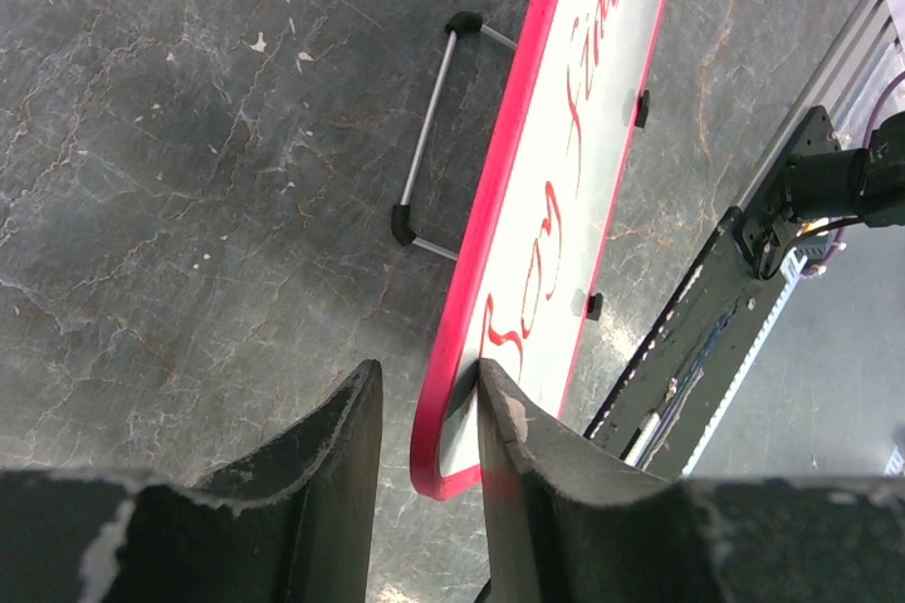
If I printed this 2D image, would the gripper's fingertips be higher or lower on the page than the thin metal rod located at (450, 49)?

In the 2D image, the gripper's fingertips appear lower than the thin metal rod located at (450, 49).

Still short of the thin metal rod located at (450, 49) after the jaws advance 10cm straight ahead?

yep

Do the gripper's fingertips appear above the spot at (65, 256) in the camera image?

Nope.

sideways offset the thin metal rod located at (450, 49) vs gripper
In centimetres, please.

It comes to 1.4cm to the right.

